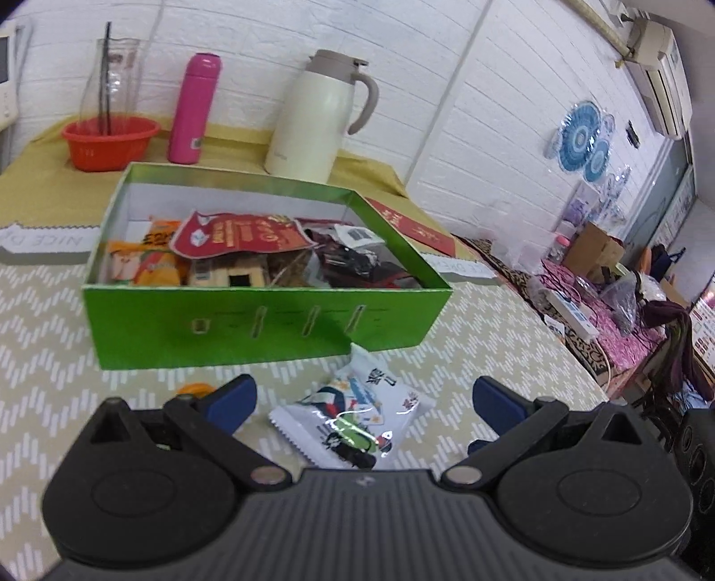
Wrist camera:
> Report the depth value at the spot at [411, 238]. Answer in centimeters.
56.2 cm
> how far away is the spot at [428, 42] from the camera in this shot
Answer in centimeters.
59.3 cm
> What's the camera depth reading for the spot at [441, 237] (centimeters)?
62.5 cm
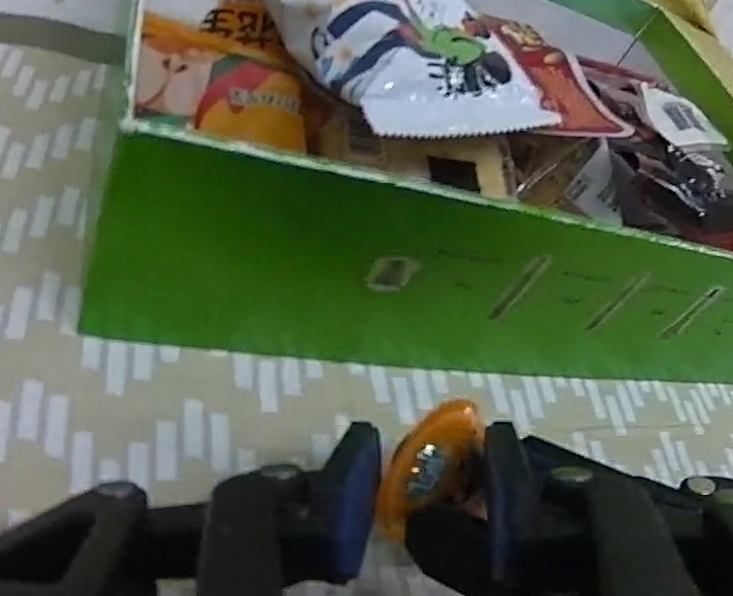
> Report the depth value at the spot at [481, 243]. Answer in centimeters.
18.4 cm
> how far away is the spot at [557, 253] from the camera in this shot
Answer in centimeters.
19.3 cm
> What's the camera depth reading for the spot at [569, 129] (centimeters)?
24.0 cm
